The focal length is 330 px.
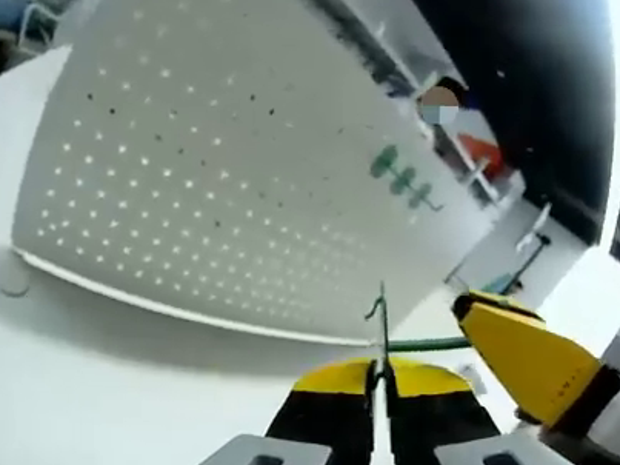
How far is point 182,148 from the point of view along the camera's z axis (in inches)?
11.02

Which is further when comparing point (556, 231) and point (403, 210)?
point (556, 231)

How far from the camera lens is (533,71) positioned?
2218 millimetres

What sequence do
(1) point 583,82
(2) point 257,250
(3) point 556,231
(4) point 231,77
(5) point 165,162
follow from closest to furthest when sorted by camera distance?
(4) point 231,77
(5) point 165,162
(2) point 257,250
(1) point 583,82
(3) point 556,231

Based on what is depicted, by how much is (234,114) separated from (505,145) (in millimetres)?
4756

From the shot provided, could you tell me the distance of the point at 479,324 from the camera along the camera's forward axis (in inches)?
3.15

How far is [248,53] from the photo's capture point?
247mm

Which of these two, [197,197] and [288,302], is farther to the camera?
[288,302]

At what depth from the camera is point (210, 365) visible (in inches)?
14.76

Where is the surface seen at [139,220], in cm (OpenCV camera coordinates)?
(-17.8, -0.8, 30.5)

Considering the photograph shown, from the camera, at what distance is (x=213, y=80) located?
0.828ft

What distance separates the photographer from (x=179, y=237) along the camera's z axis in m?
0.34

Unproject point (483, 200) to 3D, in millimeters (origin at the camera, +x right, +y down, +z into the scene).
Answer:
(2573, -447, 4365)

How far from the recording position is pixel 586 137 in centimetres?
233.2

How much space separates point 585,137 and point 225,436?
3.74 m

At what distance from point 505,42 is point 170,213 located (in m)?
3.10

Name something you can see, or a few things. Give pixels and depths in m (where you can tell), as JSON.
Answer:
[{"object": "white pegboard", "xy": [217, 174], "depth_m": 0.311}, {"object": "white table", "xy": [48, 413]}, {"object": "thin green wire hook", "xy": [383, 322]}]

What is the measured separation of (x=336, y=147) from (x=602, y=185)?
166.11 inches
